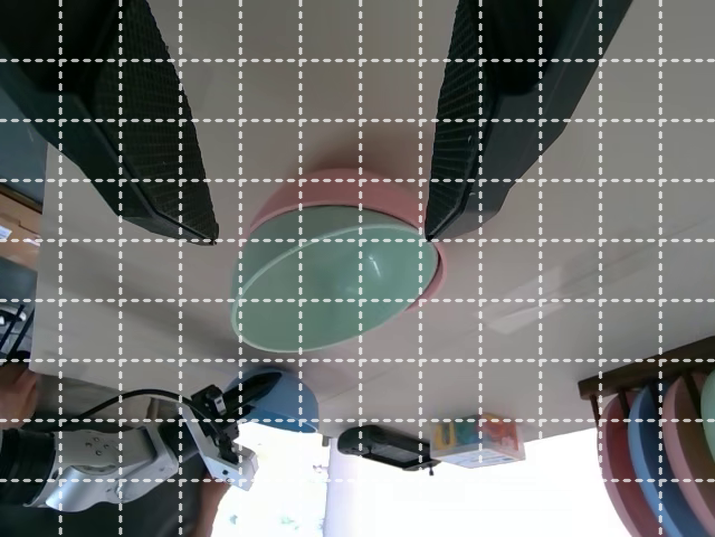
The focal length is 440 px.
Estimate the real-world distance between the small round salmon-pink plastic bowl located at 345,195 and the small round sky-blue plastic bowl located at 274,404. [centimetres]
35.4
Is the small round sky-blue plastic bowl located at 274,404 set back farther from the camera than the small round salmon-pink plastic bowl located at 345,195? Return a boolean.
True
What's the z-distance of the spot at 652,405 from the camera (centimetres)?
47.6
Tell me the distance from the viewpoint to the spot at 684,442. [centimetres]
41.3
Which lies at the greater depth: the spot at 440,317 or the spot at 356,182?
spot at 440,317
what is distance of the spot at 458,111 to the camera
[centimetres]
7.1
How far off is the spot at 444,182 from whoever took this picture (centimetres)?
8.4
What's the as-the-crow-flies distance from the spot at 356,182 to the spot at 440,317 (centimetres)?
23.9
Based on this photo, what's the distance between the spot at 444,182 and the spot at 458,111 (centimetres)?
1.5
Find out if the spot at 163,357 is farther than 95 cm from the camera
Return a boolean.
False
